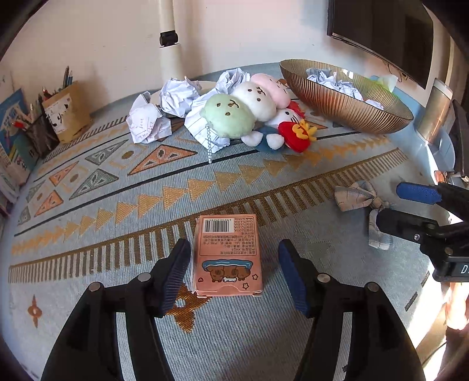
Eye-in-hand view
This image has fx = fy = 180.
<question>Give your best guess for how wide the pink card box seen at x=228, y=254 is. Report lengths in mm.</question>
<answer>42 mm.</answer>
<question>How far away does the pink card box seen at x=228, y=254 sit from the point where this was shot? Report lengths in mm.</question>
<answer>109 mm.</answer>
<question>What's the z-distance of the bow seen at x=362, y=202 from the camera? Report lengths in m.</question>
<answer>0.137 m.</answer>
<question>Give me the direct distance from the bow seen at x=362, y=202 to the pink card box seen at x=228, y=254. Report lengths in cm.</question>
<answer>13.1 cm.</answer>
